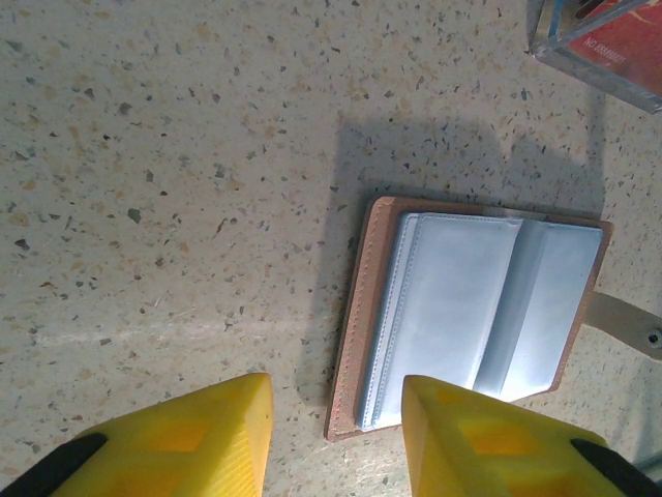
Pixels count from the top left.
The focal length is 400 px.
How far back from the lens is the speckled table at x=156, y=186?
11.5 centimeters
What depth would a depth sensor at the camera report for the point at x=592, y=292?
22.5 centimeters
So how far away from us is the point at x=563, y=348 in this picture?
22.4 centimeters
Give me the range from the camera to the point at x=7, y=279.
10.5 centimeters
